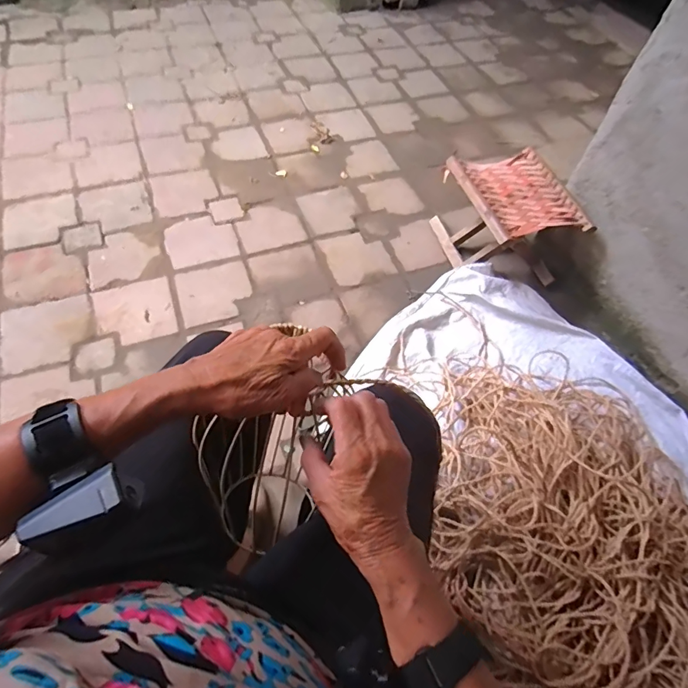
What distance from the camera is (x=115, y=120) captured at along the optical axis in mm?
1586

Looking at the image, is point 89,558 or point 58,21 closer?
point 89,558

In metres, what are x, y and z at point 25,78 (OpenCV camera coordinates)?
(-1.233, -1.027, 1.710)

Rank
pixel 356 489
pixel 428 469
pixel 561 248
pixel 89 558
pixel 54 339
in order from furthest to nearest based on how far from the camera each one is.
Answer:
pixel 561 248, pixel 54 339, pixel 428 469, pixel 89 558, pixel 356 489

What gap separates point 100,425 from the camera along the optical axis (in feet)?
0.97

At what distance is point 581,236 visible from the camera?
1.21 metres

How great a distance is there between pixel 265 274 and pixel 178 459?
83.1 cm

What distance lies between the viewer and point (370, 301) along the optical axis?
120.6 centimetres

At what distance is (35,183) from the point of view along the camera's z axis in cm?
137.1

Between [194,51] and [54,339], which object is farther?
[194,51]

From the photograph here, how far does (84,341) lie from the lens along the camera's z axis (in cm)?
108.1

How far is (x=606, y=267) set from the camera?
1.15 m

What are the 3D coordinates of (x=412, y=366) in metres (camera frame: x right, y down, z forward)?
(0.166, 0.055, 1.077)

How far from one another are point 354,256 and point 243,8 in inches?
69.99

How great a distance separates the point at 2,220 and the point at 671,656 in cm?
185.3

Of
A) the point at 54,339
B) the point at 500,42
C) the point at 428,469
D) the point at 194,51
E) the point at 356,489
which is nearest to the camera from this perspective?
the point at 356,489

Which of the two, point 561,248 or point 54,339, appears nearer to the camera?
point 54,339

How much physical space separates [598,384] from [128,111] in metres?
1.79

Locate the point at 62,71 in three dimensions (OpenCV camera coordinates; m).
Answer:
(-1.137, -1.099, 1.782)

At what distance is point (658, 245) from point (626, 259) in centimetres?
8.9

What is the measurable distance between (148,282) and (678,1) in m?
1.29

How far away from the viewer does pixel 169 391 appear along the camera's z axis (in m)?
0.31

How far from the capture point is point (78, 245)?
1243mm
